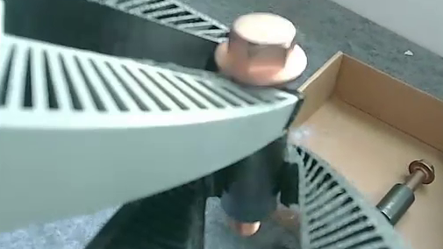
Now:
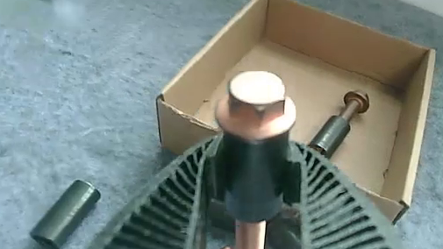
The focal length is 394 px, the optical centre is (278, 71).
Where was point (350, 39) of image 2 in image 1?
[419, 108]
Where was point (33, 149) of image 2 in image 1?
hidden
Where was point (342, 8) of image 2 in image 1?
[409, 72]
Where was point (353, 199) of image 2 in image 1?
on the gripper
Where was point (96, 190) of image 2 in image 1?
hidden
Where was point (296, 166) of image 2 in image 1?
on the gripper
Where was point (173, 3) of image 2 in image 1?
hidden
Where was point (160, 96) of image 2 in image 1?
hidden
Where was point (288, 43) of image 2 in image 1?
[355, 103]
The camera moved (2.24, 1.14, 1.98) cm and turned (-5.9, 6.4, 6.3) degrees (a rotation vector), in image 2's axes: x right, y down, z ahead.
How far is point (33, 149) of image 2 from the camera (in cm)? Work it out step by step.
In image 1: hidden, so can't triangulate
Estimated depth ≈ 25.0 cm
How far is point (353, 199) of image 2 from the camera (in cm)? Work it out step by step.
In image 1: it moves with the camera, so can't triangulate
Estimated depth ≈ 9.2 cm
